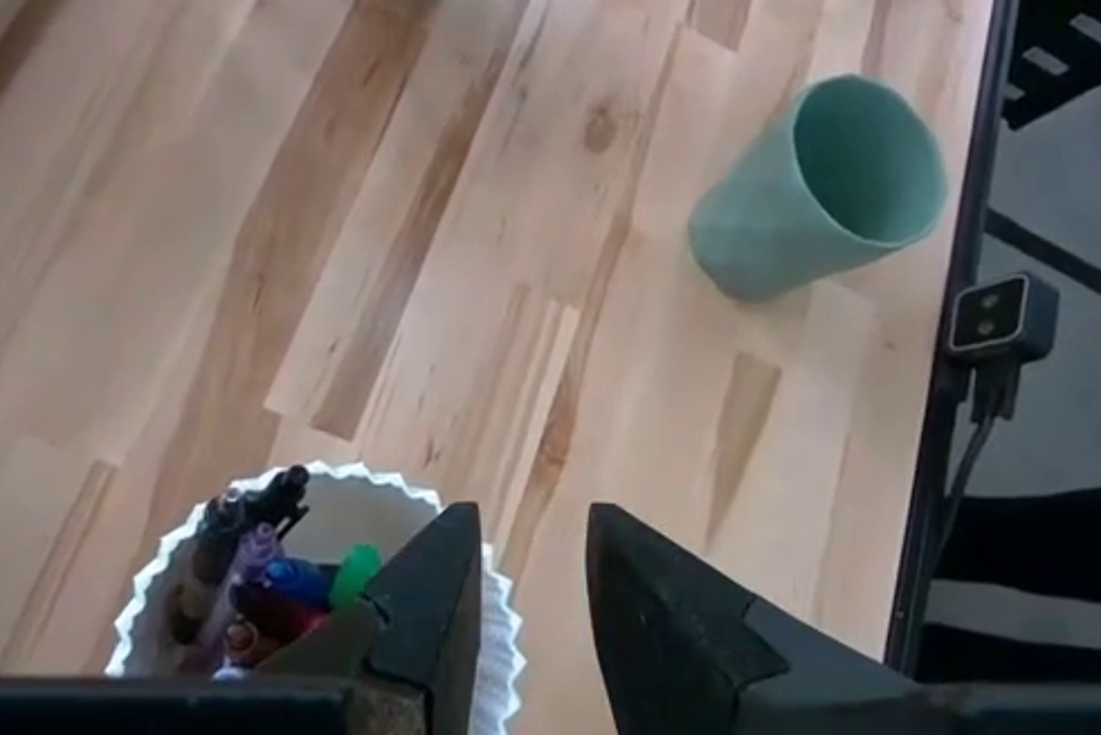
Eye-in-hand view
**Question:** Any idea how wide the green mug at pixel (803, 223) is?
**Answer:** I'd put it at 7.8 centimeters.

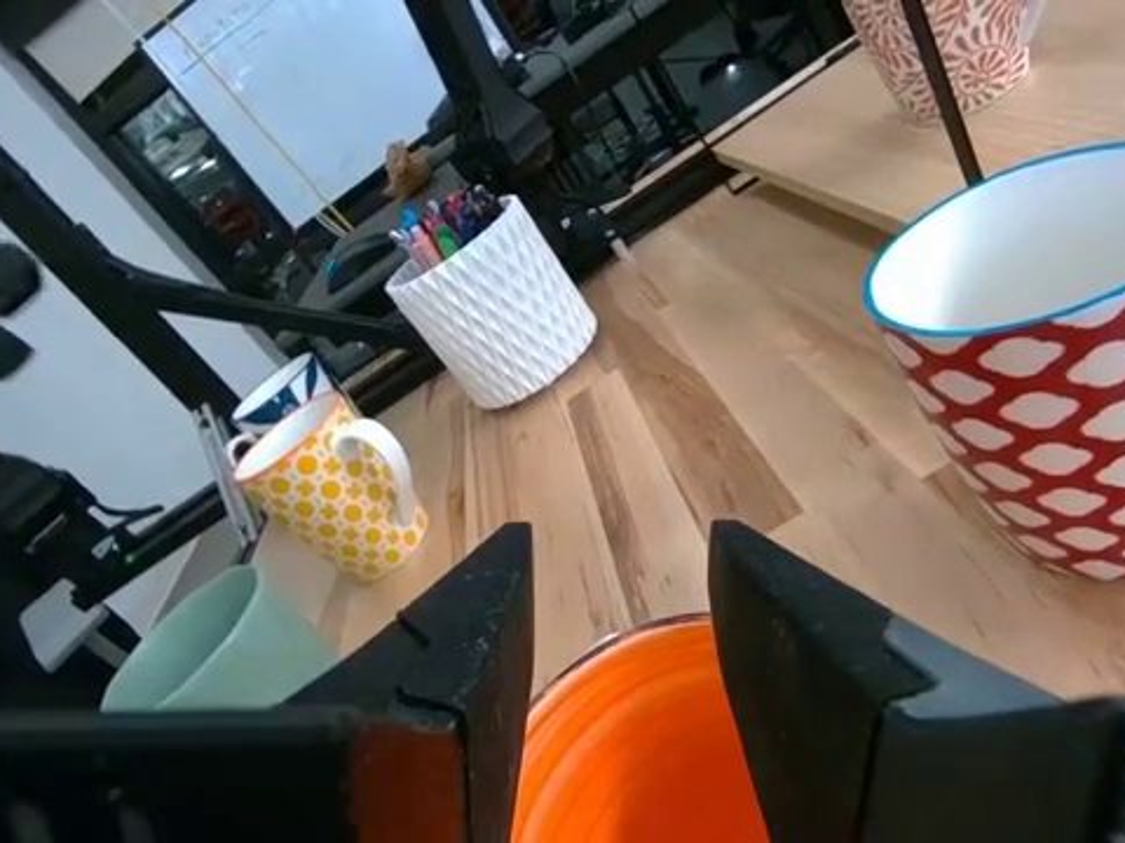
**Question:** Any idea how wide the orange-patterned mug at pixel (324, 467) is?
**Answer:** I'd put it at 8.5 centimeters.

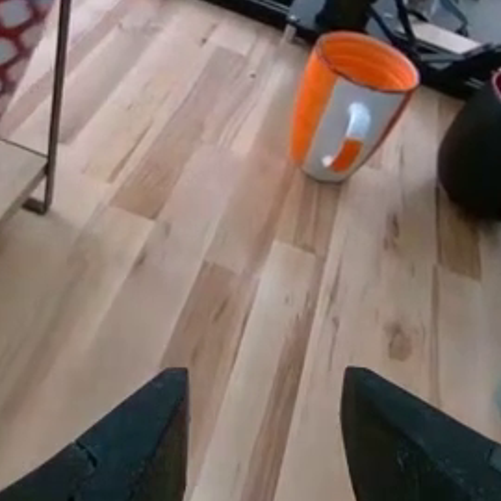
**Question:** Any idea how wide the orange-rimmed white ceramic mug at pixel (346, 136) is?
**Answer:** I'd put it at 8.0 centimeters.

